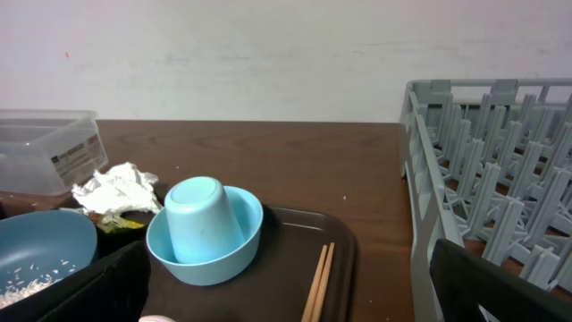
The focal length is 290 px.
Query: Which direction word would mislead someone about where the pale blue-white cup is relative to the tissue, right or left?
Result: left
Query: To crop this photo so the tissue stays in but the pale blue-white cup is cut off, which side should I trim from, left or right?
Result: right
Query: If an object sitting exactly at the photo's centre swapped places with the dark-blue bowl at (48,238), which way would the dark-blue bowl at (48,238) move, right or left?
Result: right
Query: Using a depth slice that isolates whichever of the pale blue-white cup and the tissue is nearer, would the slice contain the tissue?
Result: no
